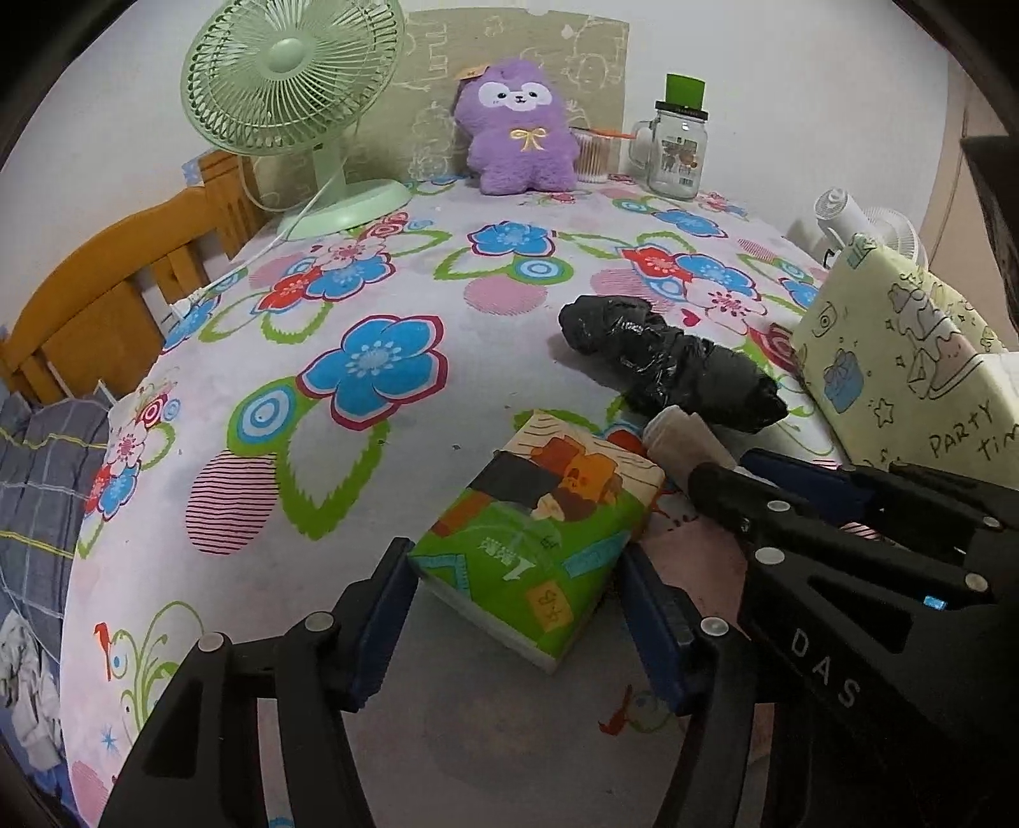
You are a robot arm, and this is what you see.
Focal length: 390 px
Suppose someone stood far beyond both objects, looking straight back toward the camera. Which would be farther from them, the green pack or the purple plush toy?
the green pack
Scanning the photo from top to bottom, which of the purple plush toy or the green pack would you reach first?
the purple plush toy
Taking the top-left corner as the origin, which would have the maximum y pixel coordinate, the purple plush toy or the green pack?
the green pack
